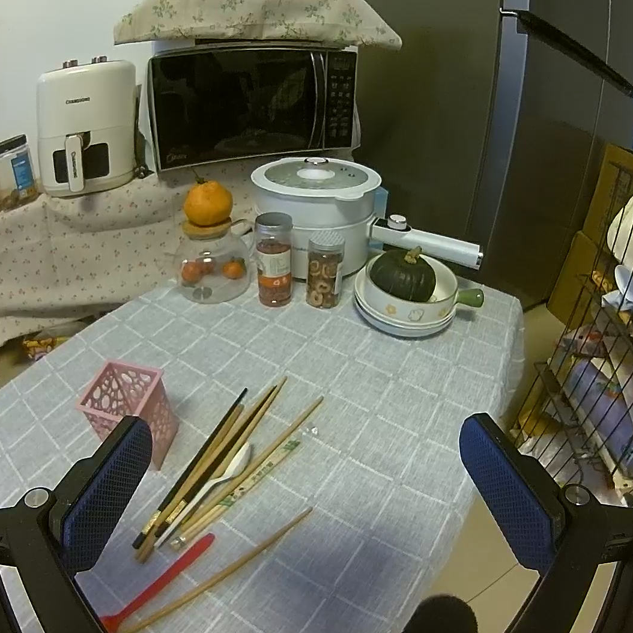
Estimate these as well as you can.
Identify whichever of the wooden chopstick located at (233, 411) and the white rice cooker located at (327, 194) lies farther from the camera.
Answer:
the white rice cooker
Could you tell me the width of the dark green squash?
Answer:
10.0 centimeters
Depth-wise, which is further back, the white air fryer or the white spoon located at (243, 457)?
Answer:
the white air fryer
